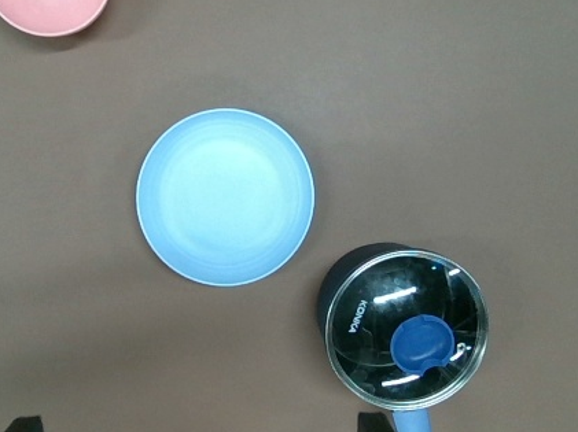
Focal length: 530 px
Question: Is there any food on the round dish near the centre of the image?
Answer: No, the dish is empty.

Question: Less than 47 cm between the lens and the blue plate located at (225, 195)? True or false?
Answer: false

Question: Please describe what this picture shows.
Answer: The picture shows a light blue plate, a dark pot with a transparent lid and a blue knob, and part of a pink dish on a plain greyish-brown surface.

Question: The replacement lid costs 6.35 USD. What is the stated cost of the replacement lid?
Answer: The replacement lid costs 6.35 USD.

